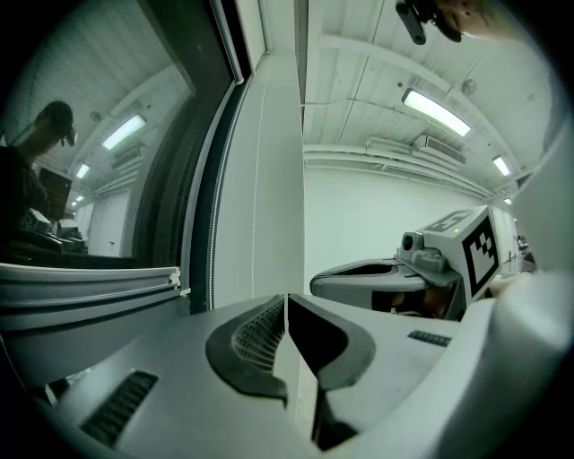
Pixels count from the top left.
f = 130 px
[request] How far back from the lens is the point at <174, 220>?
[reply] 246 mm.
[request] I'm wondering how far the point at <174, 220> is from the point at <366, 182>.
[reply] 2485 mm.
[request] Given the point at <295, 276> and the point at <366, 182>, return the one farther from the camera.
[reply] The point at <366, 182>.
